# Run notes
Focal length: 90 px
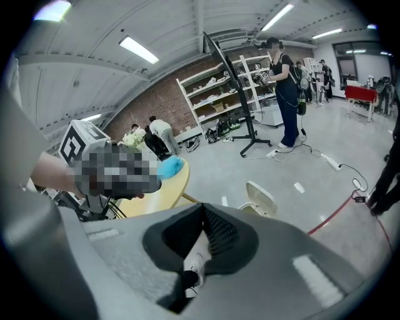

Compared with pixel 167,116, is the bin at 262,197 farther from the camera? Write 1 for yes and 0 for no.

0

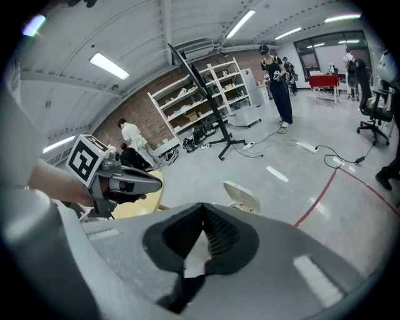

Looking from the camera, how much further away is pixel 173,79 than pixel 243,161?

Just about 1.29 m.

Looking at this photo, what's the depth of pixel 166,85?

Its depth is about 2.67 m.

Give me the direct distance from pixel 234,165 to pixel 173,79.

They're about 3.42 m apart.

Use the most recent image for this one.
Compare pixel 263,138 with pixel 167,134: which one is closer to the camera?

I'd say pixel 263,138.

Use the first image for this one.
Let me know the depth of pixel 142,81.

2.53 m from the camera.

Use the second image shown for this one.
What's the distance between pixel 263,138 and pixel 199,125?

Around 1.98 m, point to point.

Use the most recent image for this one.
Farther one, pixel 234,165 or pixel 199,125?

Pixel 199,125 is the more distant one.

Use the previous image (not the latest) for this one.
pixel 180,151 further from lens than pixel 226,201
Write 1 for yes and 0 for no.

1

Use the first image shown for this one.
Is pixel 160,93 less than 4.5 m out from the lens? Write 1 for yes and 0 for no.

1

